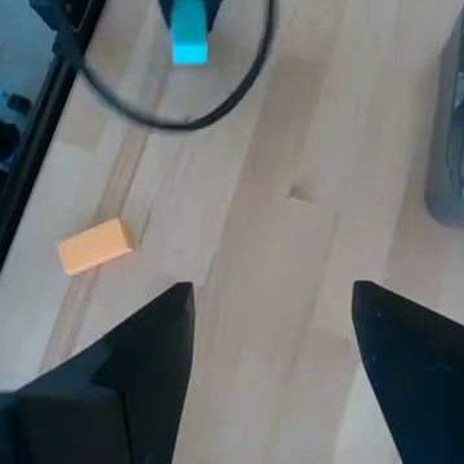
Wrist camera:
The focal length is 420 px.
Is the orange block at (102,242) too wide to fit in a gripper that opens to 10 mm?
yes
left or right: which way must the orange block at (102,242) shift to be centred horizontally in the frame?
right
